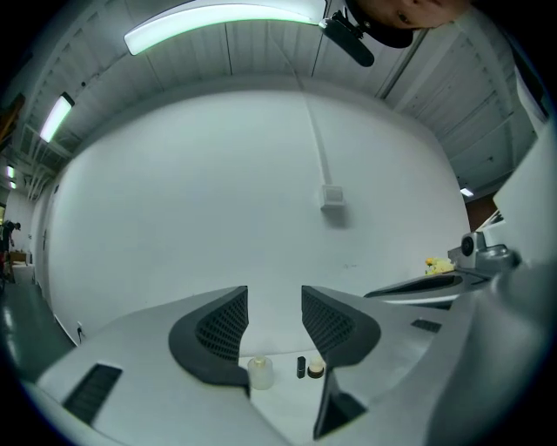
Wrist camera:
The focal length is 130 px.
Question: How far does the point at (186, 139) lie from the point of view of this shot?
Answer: Around 53.8 cm

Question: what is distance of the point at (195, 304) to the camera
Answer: Around 7.0 cm

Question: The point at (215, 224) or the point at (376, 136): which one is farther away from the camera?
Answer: The point at (376, 136)

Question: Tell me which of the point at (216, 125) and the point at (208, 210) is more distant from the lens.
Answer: The point at (216, 125)

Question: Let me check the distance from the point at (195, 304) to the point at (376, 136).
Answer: Around 112.3 cm

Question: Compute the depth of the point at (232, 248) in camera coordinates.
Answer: Around 43.5 cm

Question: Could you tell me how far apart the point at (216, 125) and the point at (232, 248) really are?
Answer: Around 64.2 cm

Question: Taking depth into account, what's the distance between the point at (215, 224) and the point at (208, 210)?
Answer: Around 6.3 cm

